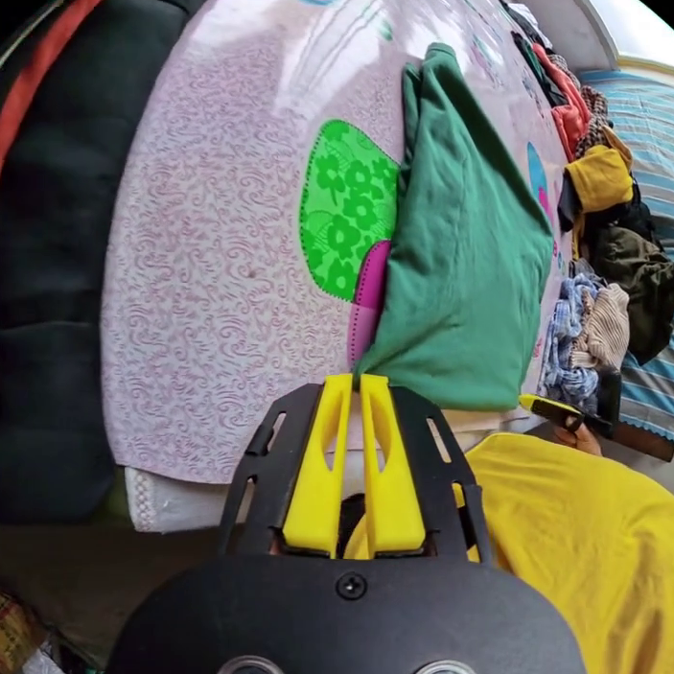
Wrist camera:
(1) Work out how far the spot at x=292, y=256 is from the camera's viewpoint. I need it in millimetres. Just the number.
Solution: 138
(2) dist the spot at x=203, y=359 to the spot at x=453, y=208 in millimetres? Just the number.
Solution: 203
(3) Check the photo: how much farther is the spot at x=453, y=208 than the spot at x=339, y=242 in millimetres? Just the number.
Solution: 29
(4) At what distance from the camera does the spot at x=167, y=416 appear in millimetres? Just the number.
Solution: 116
